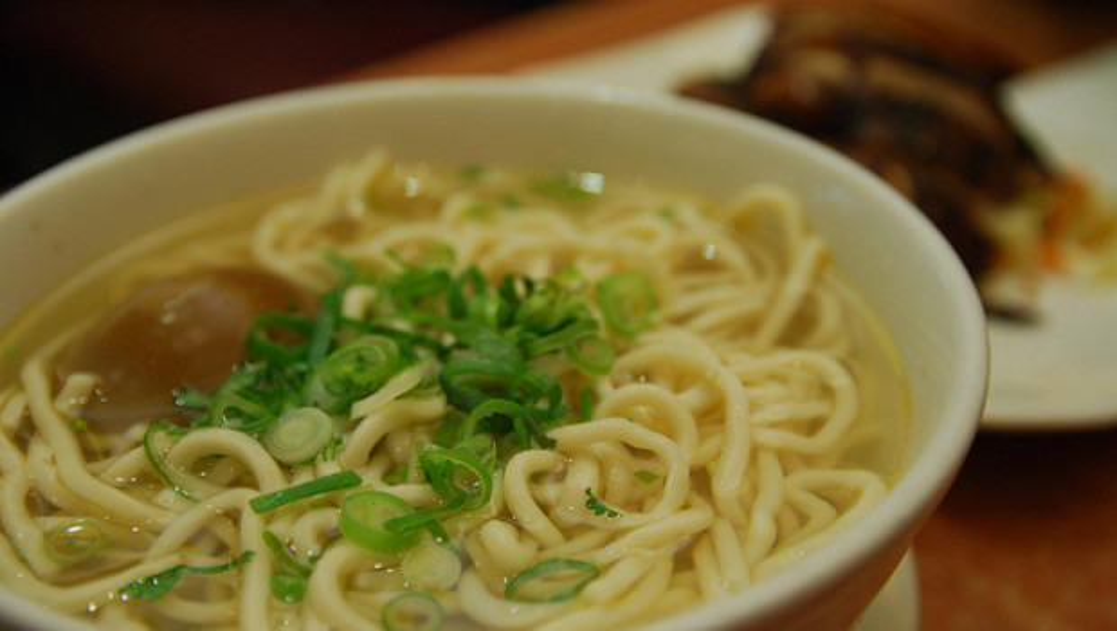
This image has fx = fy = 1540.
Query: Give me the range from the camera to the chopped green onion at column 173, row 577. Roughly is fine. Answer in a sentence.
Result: The camera is separated from the chopped green onion at column 173, row 577 by 25 cm.
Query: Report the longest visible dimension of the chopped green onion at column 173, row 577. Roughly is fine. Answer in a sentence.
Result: Judging from the image, the chopped green onion at column 173, row 577 is about 2 cm long.
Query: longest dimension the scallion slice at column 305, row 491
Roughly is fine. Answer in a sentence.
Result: Along its longest axis, the scallion slice at column 305, row 491 measures 2 cm.
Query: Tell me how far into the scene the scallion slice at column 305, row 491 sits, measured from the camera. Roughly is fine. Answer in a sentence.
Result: Seen from the camera, the scallion slice at column 305, row 491 lies at a depth of 25 cm.
